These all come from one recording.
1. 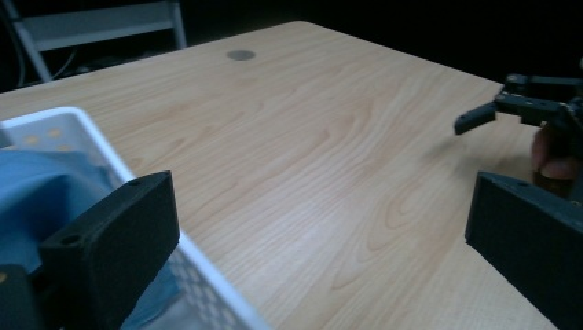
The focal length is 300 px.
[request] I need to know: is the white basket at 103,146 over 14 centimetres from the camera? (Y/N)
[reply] Y.
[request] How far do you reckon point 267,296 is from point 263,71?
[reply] Roughly 36.4 centimetres.
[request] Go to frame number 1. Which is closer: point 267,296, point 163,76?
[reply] Point 267,296.
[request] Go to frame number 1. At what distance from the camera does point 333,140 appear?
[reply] Roughly 34.0 centimetres.
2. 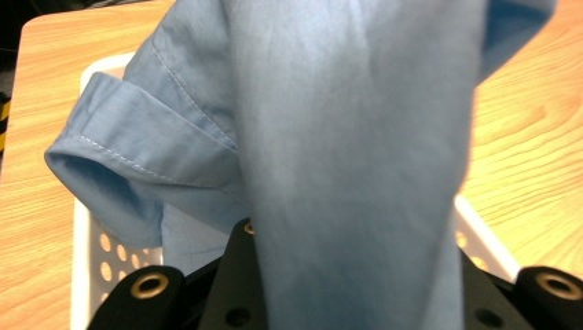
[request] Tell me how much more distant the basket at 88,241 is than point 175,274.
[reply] Roughly 5.5 centimetres.
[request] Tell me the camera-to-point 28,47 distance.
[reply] Roughly 31.3 centimetres.
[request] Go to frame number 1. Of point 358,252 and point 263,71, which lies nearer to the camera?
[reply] Point 358,252.
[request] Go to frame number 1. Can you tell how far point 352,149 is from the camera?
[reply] Roughly 33.0 centimetres.
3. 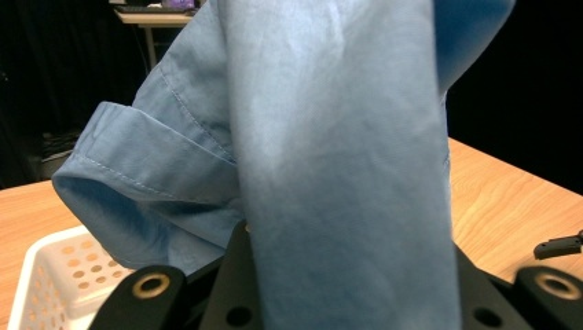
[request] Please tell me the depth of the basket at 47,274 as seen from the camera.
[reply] Roughly 25.2 centimetres.
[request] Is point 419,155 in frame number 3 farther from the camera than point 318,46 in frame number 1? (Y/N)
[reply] N.
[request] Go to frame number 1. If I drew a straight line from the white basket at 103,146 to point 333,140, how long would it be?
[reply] Roughly 22.5 centimetres.
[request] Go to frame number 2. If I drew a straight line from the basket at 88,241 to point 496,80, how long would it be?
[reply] Roughly 38.6 centimetres.
